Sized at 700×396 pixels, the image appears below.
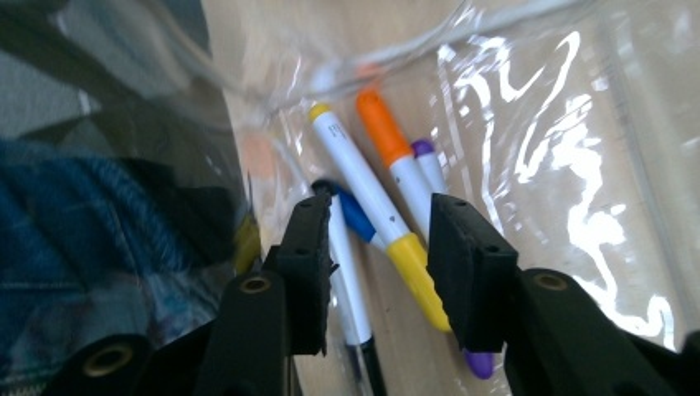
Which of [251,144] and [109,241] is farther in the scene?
[109,241]

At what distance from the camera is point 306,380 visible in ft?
0.71

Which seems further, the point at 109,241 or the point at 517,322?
the point at 109,241

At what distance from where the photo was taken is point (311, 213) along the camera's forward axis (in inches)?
3.65

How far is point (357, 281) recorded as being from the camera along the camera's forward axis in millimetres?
197

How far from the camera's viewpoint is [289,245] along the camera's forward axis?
0.253 ft

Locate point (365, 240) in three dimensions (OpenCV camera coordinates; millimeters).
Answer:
(9, 23, 197)

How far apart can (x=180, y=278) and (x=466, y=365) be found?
0.659ft

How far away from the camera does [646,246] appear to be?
0.652 ft

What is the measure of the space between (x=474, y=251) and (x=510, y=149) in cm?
15.2

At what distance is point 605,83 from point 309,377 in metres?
0.24

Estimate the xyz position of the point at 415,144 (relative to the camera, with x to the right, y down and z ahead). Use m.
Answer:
(0.036, -0.029, 0.197)

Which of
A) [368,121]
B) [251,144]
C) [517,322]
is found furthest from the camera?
[251,144]

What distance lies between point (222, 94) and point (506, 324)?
207 millimetres

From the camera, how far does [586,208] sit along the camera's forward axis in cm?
20.2

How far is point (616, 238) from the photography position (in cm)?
20.0

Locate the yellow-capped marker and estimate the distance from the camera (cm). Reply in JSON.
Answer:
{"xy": [372, 202], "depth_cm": 18.8}

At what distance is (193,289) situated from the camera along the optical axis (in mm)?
259
